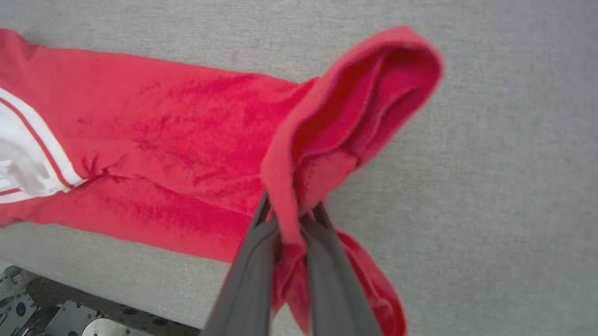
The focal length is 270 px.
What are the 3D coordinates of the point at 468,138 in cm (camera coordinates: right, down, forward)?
(11.3, -2.0, 18.1)

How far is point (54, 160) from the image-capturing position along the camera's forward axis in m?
0.19

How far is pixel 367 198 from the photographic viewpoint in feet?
0.60

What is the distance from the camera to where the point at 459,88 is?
186 mm

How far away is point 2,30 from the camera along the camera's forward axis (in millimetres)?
215

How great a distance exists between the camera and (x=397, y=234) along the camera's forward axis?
18.0 cm

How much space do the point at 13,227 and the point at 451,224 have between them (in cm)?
37.5

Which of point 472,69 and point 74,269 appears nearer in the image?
point 472,69

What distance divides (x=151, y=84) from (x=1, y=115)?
14.7 centimetres

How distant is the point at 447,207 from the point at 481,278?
0.165ft

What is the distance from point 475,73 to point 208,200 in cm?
20.7

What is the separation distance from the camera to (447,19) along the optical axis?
193mm

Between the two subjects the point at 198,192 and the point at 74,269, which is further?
the point at 74,269

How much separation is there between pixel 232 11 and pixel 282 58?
0.198 feet

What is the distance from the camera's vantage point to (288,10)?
20.4 centimetres

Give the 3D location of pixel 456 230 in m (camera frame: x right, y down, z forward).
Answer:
(0.103, 0.041, 0.177)

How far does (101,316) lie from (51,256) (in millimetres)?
278

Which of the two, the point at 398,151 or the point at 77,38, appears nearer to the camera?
the point at 398,151

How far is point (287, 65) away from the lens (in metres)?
0.20

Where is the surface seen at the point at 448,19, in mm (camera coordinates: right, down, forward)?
(107, -107, 193)

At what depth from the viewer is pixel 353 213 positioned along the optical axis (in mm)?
184
